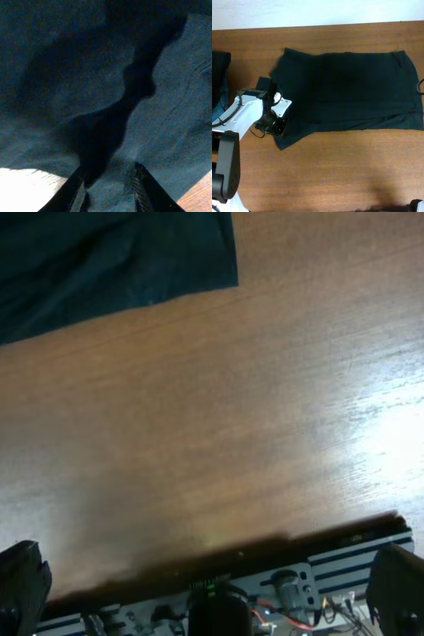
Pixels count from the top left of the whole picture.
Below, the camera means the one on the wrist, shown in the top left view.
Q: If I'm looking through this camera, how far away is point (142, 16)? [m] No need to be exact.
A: 0.08 meters
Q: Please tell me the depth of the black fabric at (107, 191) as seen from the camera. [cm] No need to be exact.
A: 10 centimeters
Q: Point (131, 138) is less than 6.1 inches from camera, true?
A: yep
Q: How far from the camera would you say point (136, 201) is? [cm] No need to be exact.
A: 9 centimeters
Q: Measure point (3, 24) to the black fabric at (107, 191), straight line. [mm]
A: 92 millimeters
